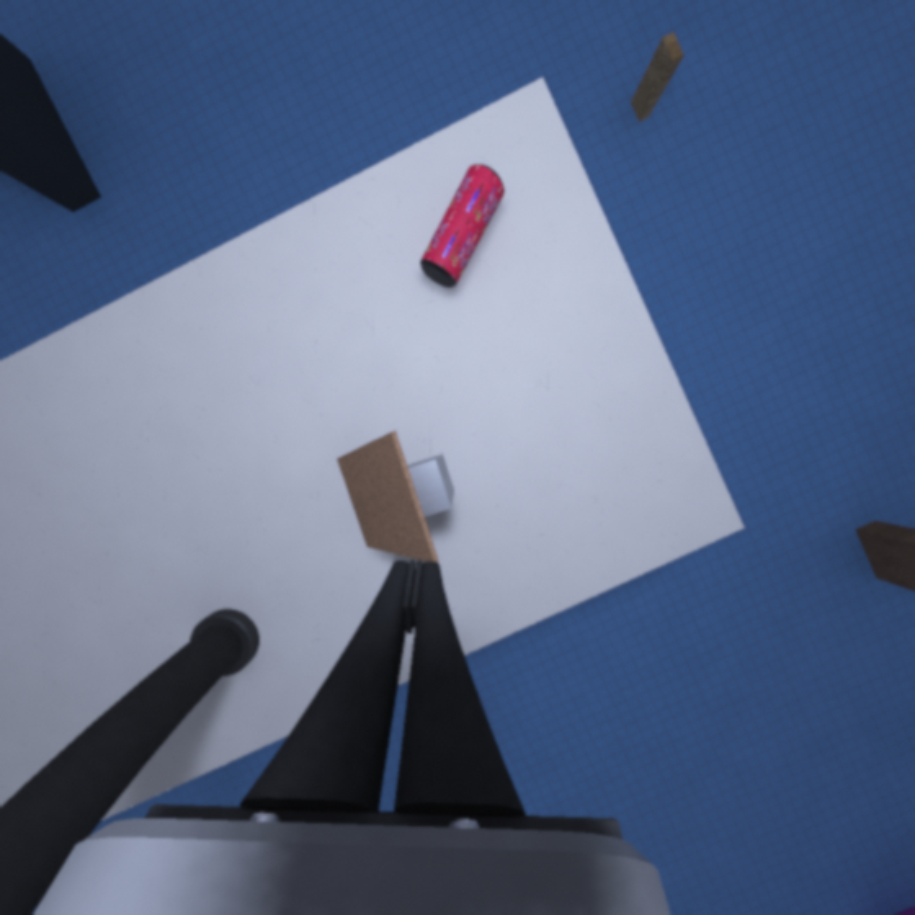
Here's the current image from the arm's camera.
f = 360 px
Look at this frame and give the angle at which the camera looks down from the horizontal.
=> 86°
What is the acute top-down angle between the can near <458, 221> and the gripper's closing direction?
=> 62°
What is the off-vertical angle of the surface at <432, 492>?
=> 90°
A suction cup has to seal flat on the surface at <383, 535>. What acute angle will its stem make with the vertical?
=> 55°
